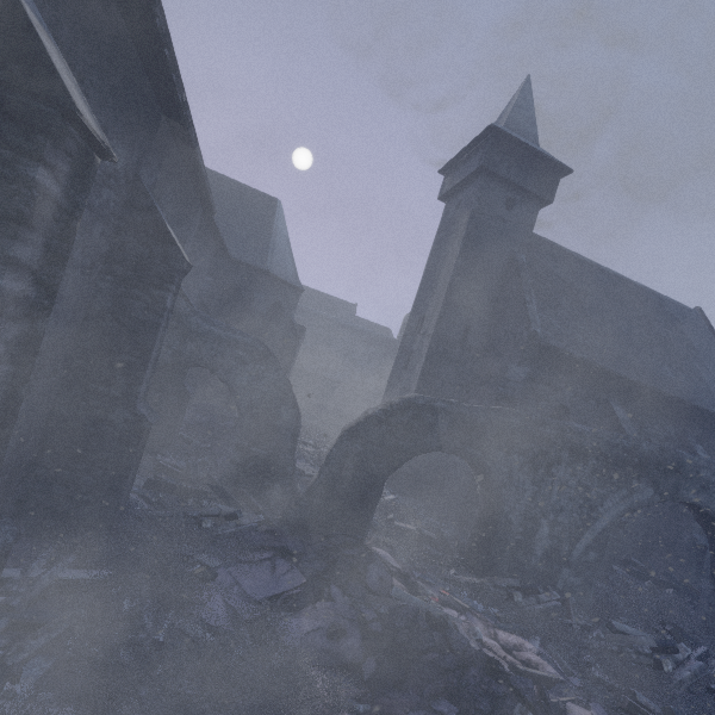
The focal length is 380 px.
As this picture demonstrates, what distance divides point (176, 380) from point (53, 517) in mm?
4727

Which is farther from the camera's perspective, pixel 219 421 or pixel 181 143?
pixel 219 421

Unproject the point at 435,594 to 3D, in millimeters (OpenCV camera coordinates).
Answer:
(1693, 5120, 8356)

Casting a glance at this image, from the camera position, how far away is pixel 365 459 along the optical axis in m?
8.68

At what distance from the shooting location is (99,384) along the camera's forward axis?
6163mm

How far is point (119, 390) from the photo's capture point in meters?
6.24

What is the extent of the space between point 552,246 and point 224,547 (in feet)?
61.9

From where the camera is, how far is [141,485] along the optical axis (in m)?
8.60

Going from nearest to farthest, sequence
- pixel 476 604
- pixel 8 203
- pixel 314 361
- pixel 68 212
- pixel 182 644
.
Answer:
pixel 8 203 → pixel 68 212 → pixel 182 644 → pixel 476 604 → pixel 314 361

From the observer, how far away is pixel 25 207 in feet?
7.25

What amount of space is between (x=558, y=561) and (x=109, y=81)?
501 inches

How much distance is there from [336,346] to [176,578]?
32576 millimetres

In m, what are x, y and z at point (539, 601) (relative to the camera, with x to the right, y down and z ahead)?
(4.24, 5.68, 9.01)

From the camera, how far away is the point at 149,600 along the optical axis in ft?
16.7

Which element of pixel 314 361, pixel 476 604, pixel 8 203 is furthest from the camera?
pixel 314 361

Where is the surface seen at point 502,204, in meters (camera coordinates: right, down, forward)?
(6.18, -6.54, 16.18)

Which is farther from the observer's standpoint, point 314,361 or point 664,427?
point 314,361

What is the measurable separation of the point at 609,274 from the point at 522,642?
59.9 feet

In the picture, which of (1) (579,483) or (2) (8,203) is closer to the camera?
(2) (8,203)

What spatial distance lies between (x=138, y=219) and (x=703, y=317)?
27053 millimetres

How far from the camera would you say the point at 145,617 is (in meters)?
4.99

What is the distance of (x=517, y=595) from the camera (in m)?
8.57

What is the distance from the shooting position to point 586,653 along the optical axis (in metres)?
7.33
